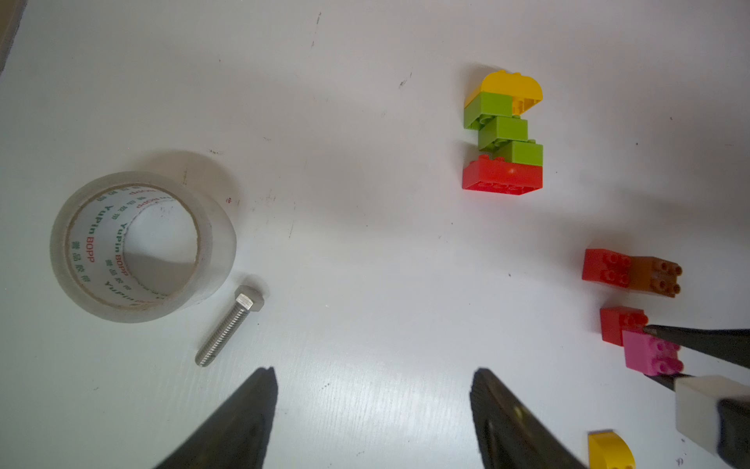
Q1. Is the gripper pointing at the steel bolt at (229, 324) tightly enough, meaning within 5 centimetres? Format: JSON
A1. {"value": false}

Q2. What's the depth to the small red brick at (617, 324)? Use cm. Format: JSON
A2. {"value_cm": 26.1}

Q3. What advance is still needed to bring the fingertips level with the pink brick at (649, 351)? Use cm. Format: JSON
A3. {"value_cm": 10.0}

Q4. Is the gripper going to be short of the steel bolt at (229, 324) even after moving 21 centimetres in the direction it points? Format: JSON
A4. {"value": false}

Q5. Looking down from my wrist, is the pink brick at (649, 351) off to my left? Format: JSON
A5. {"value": false}

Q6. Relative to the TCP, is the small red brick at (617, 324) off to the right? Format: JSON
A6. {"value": true}

